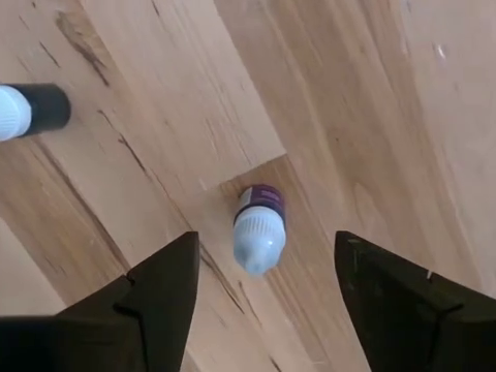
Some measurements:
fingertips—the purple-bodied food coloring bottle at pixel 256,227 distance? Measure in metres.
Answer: About 0.008 metres straight-line.
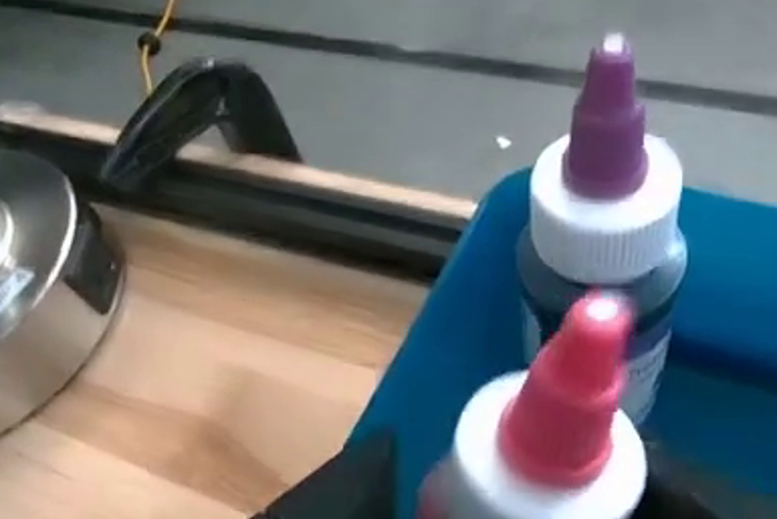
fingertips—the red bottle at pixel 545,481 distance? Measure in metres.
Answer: About 0.029 metres straight-line.
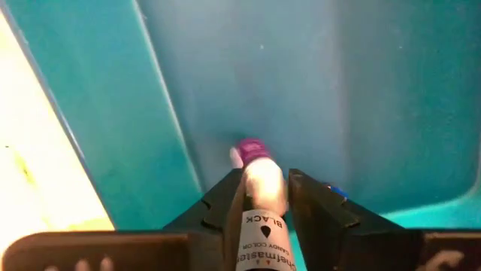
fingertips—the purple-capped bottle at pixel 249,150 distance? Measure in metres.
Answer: About 0.017 metres straight-line.
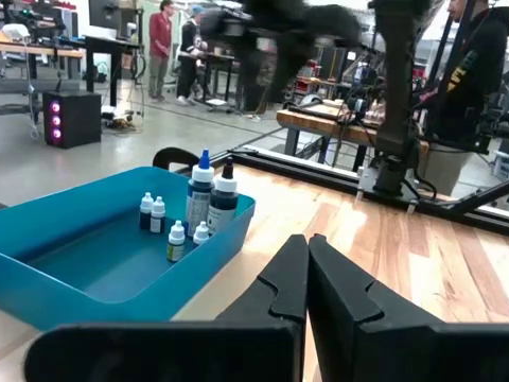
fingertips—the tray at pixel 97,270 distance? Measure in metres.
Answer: About 0.335 metres straight-line.
